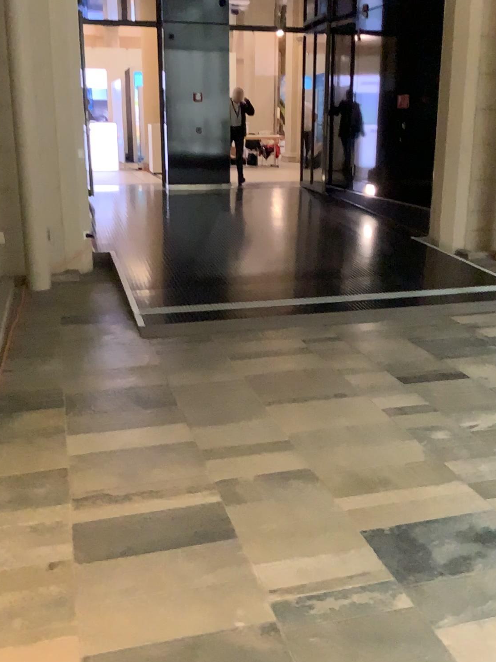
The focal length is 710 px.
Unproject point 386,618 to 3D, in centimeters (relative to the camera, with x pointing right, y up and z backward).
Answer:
(44, -90, -227)

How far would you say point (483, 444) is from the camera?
11.3 ft

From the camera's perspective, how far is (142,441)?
11.5 ft

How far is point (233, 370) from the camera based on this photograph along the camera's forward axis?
4455 millimetres

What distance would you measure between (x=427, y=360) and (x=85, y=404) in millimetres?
2168

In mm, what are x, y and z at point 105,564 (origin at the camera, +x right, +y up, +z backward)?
(-499, -822, -2550)

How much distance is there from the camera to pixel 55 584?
8.02 feet

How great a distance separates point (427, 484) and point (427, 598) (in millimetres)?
767

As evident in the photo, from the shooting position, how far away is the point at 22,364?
445 centimetres

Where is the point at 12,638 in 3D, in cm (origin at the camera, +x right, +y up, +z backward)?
(-71, -93, -221)

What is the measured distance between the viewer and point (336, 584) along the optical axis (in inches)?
95.6

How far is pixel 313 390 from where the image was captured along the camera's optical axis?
4.12 metres

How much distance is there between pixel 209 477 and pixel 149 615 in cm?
91

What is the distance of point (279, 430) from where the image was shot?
3614 millimetres

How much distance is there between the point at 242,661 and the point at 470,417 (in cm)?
209

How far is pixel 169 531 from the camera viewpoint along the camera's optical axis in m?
2.75
